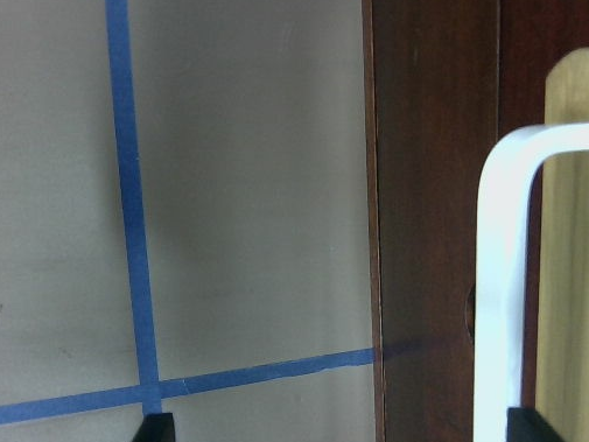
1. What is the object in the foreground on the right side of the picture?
It is a smooth, white, curved piece that resembles a handle.
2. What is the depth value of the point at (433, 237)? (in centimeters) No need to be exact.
25 centimetres
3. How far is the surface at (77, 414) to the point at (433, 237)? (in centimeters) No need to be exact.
20 centimetres
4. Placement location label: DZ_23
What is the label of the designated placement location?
The placement location label is DZ_23.
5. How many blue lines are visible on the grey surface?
There are two blue lines.
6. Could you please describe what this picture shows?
The picture shows a grey surface marked with crossing blue lines, beside a dark brown wooden item with a curved white handle-like piece in front of it.
